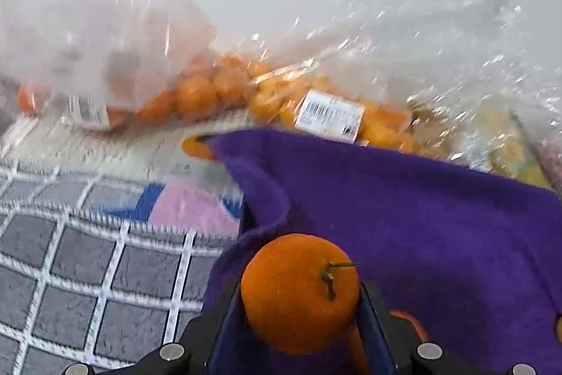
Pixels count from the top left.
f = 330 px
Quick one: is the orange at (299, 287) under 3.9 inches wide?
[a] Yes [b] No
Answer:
a
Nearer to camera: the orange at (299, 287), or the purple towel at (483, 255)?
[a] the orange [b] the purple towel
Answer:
a
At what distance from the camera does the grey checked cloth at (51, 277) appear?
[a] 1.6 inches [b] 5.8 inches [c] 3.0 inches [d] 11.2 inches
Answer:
b
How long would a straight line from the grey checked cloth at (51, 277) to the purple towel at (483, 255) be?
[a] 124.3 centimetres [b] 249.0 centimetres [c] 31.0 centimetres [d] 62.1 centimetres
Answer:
c
